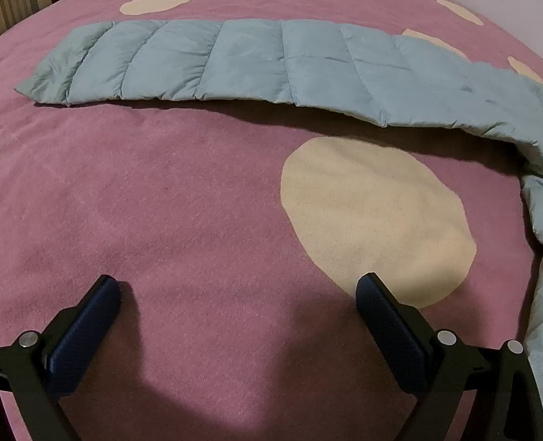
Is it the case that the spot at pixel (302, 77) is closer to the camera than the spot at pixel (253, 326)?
No.
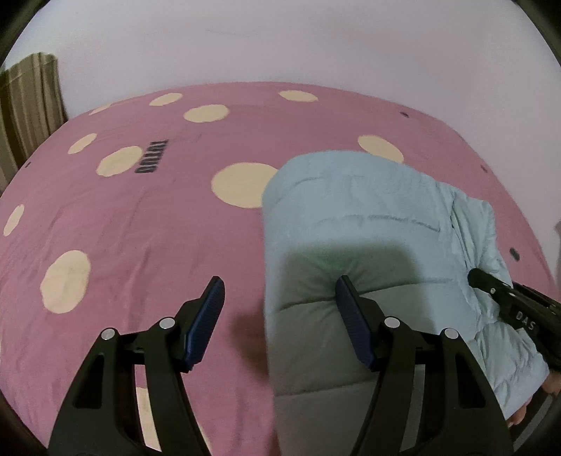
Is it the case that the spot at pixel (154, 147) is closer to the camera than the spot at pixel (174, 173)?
No.
